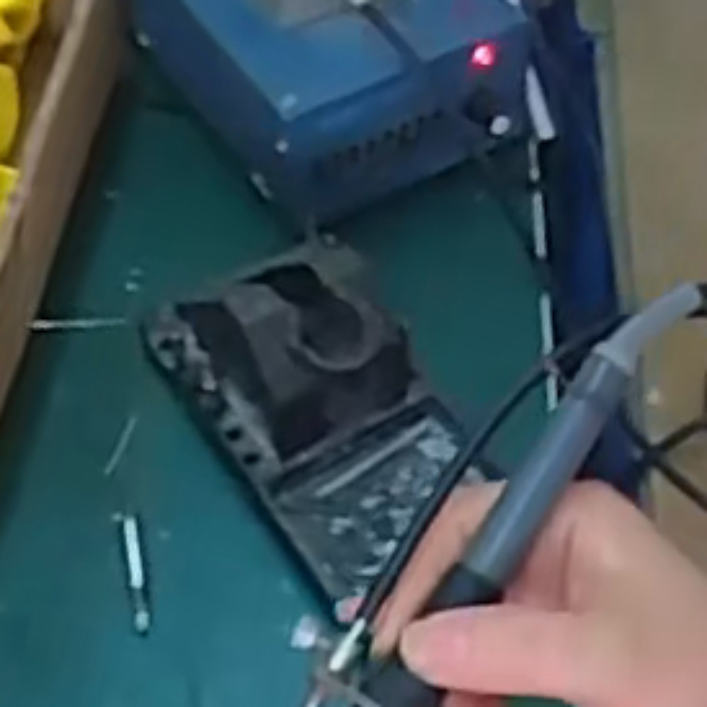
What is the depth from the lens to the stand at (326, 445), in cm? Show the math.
Opposite edges: (163, 306), (365, 594)
Physical size across the view ≈ 12.1 cm
Size in pixels = √((365 - 163)² + (594 - 306)²) = 352 px
Focal length ≈ 1480 px
Depth = focal length · physical size / size in pixels = 1480 · 12.1 / 352 = 50.9 cm
